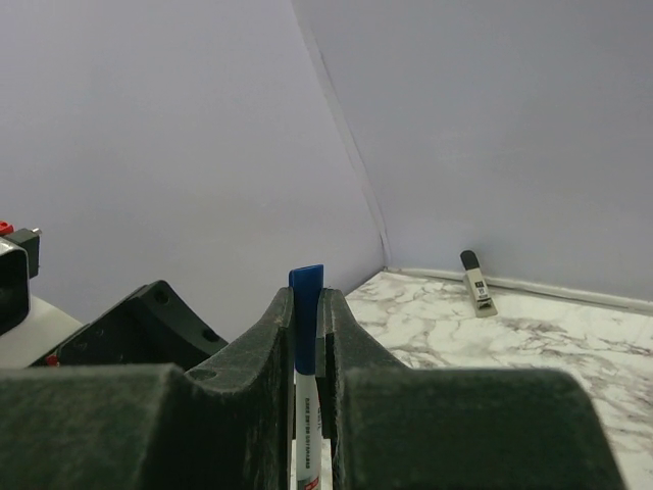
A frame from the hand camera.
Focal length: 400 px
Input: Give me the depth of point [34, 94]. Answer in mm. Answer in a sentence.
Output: From the lens, point [34, 94] is about 550 millimetres away.
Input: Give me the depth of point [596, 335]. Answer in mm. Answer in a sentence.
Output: From the lens, point [596, 335] is about 536 millimetres away.
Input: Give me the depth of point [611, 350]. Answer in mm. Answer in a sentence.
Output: From the lens, point [611, 350] is about 504 millimetres away.
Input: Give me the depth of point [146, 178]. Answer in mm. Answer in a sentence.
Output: From the lens, point [146, 178] is about 646 millimetres away.
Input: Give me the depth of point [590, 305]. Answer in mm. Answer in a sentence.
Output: From the lens, point [590, 305] is about 595 millimetres away.
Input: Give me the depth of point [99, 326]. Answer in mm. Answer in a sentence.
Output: From the lens, point [99, 326] is about 187 millimetres away.
